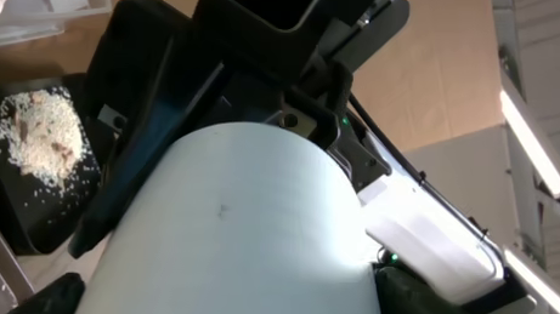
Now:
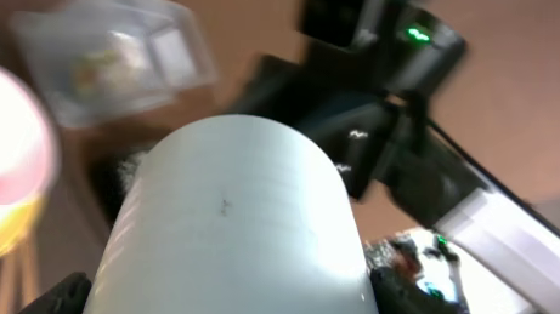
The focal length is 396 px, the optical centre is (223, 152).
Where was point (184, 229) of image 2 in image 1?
moved
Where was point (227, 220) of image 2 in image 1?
moved
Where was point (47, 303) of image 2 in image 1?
on the gripper
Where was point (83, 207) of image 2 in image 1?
out of view
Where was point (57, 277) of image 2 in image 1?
out of view
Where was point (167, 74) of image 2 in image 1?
[50, 0]
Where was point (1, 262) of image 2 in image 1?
out of view
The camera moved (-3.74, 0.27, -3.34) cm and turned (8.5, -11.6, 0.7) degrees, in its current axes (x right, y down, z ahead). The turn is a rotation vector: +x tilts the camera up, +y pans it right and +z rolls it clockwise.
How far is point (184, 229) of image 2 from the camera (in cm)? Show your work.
In image 1: it moved, so can't triangulate
Depth by eye ≈ 8.3 cm
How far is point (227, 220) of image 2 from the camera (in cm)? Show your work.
In image 1: it moved, so can't triangulate
Depth by eye ≈ 8.3 cm
